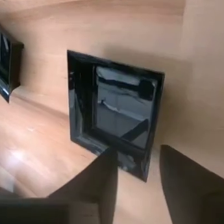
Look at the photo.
Question: How much more forward travel do the fingers need to be level with the square plate seen at [113, 112] in centimetres? Round it. Leave out the unit.
Answer: 2

Question: Would the jaws have to travel up or down in the wrist-cam image to be aimed directly at the square plate seen at [113, 112]?
Answer: up

Question: Where's the square plate seen at [113, 112] relative to the claw, left or right?
Answer: left

